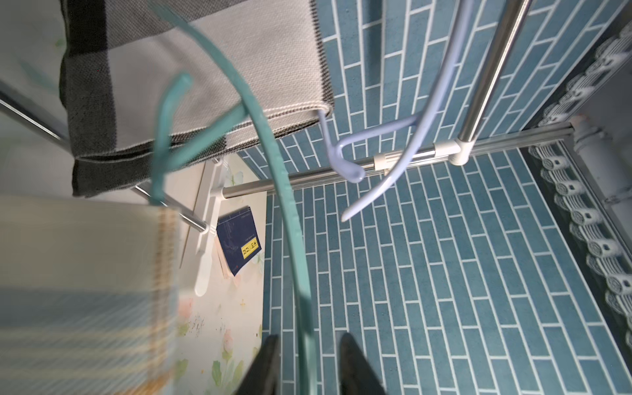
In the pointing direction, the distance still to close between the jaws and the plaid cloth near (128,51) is 14.3 cm.
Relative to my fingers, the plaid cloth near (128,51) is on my left.
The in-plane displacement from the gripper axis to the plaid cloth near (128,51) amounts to 13.9 cm left and 11.5 cm up.
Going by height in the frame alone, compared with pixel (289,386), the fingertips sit higher.
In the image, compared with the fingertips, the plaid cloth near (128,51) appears higher.
